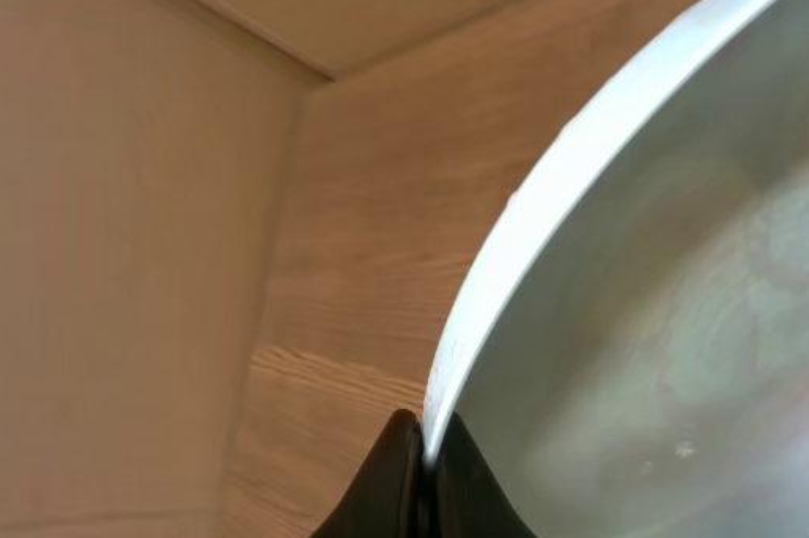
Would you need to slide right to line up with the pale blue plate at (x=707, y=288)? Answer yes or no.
yes
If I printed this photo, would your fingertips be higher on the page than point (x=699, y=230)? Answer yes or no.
no
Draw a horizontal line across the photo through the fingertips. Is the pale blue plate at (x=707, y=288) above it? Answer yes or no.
yes
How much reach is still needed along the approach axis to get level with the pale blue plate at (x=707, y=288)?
4 centimeters
